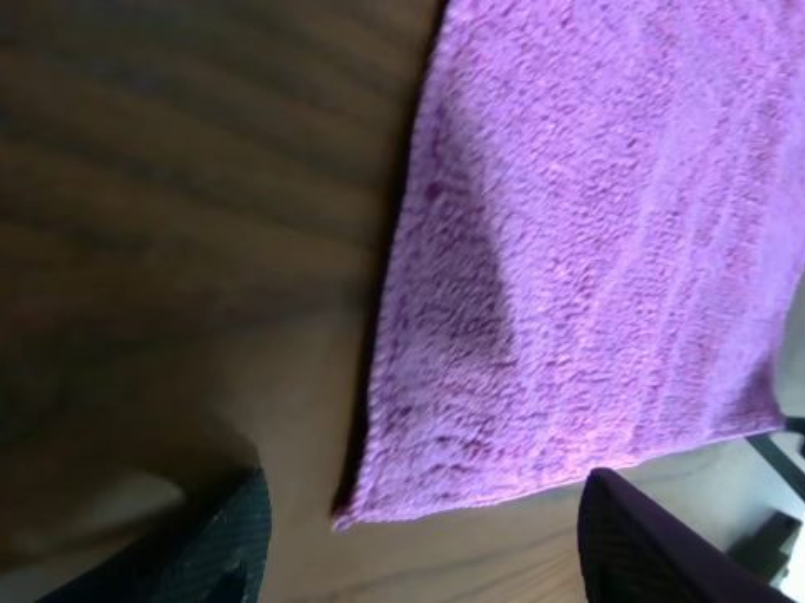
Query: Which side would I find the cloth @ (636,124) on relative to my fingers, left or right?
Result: right
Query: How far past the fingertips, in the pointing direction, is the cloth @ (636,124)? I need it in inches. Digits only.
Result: 3.3
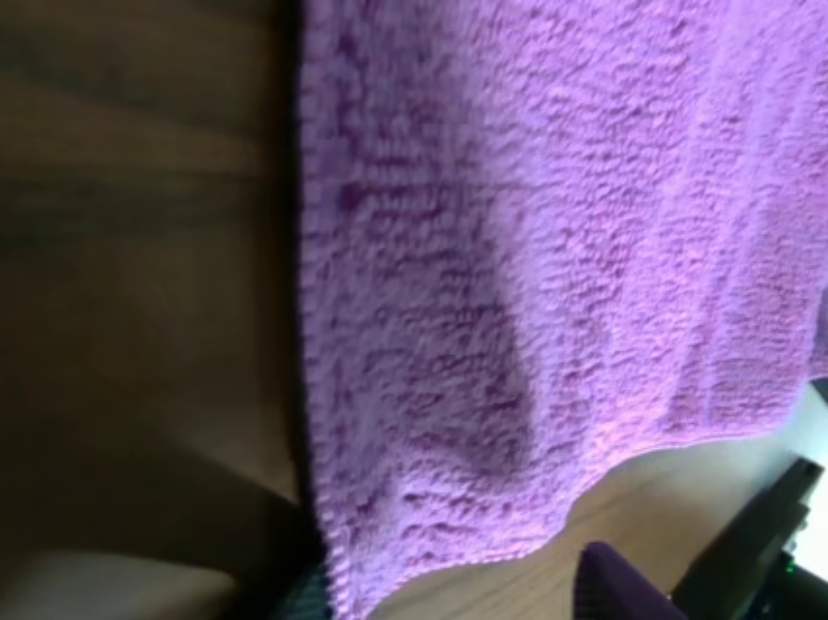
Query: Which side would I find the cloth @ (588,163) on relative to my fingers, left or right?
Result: right
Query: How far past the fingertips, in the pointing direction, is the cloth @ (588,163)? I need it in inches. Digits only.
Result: 1.4
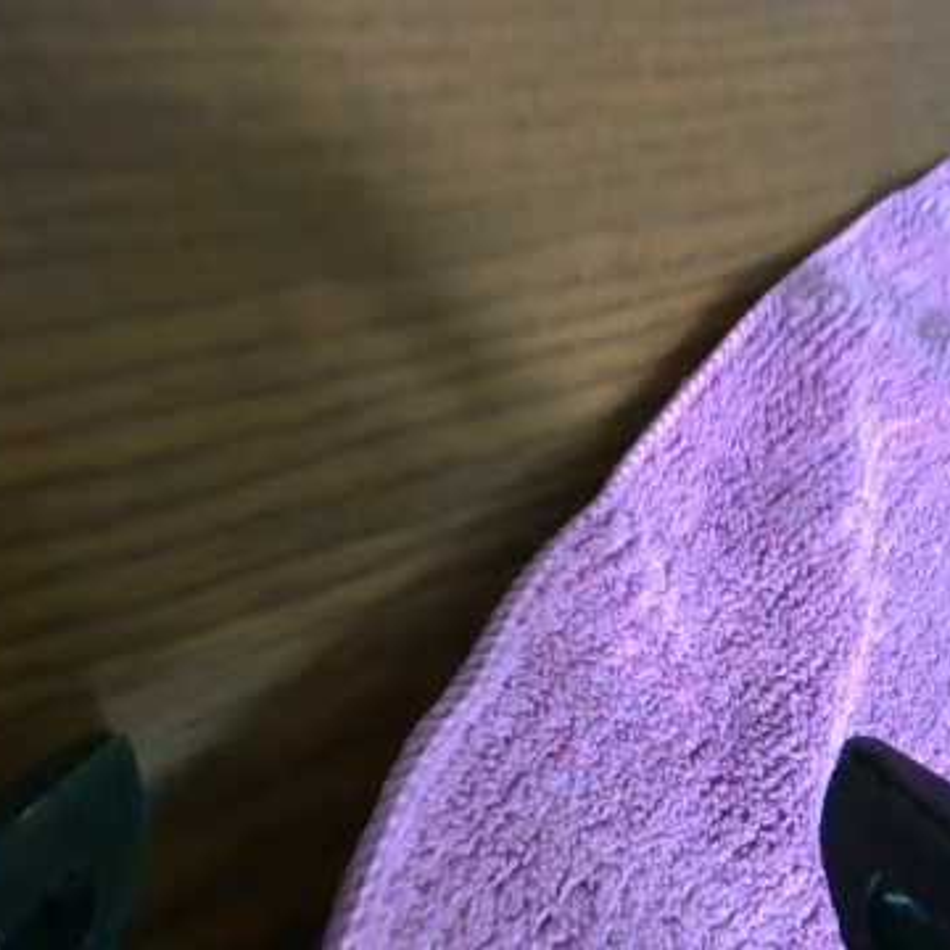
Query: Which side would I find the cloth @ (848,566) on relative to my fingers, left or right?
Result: right
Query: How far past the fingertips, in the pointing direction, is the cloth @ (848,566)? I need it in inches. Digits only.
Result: 2.9
